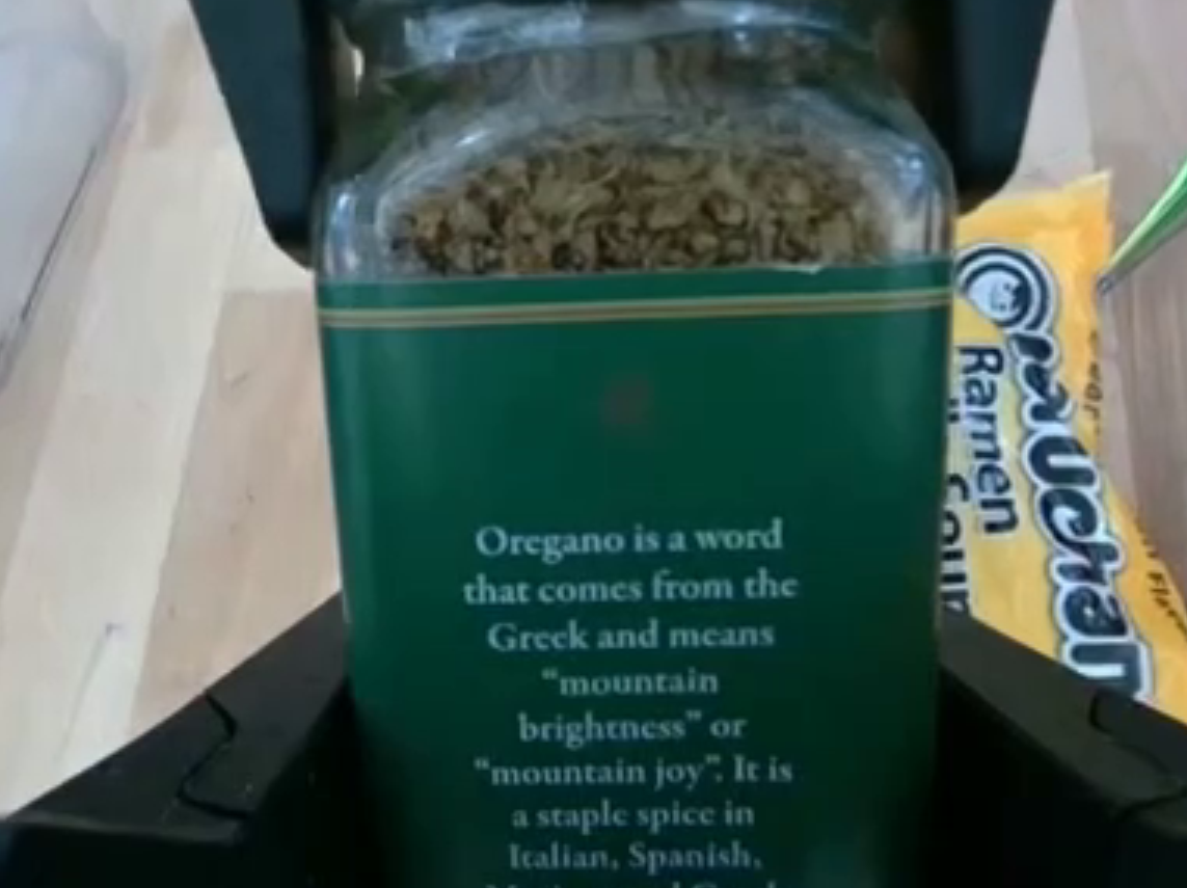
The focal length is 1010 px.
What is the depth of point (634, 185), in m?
0.061
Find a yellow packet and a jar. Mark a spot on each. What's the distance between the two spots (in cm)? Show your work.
Yellow packet: at (1054, 571), depth ≈ 17.8 cm
Jar: at (640, 191), depth ≈ 6.1 cm
Gap across the image ≈ 9.7 cm
Depth gap = 17.8 - 6.1 = 11.7 cm
Distance = √(gap across the image² + depth gap²) = √(9.7² + 11.7²) = 15.2 cm
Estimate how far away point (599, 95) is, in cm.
6.2
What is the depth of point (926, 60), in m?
0.072
